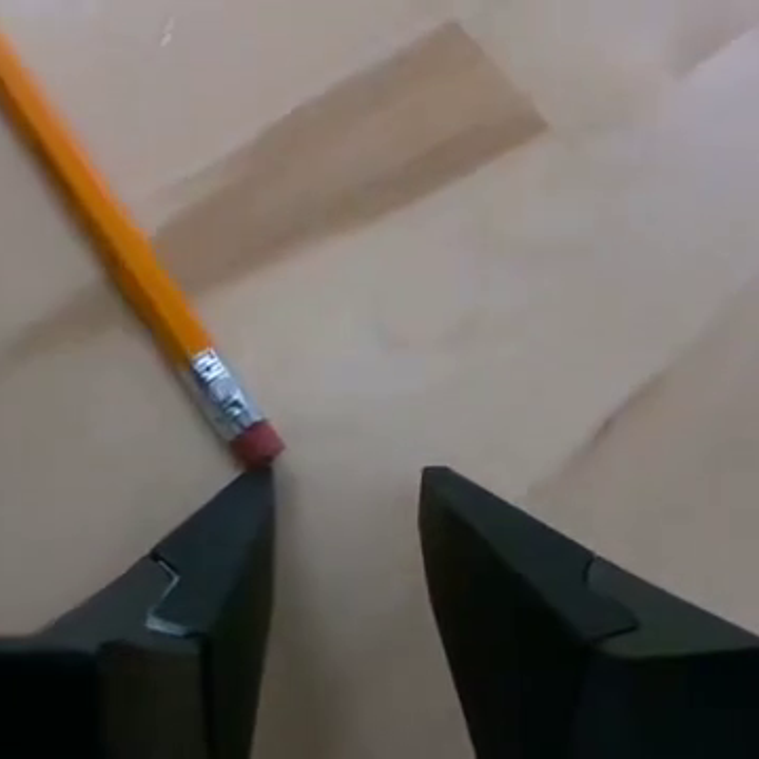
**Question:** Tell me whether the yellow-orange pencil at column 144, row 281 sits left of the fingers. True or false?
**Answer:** True.

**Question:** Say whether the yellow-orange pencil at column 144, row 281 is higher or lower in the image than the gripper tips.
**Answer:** Higher.

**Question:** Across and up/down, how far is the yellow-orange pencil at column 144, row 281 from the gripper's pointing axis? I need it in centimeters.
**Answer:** left by 3.5; up by 3.3

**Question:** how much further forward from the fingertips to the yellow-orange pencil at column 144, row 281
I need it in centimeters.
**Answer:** 1.6

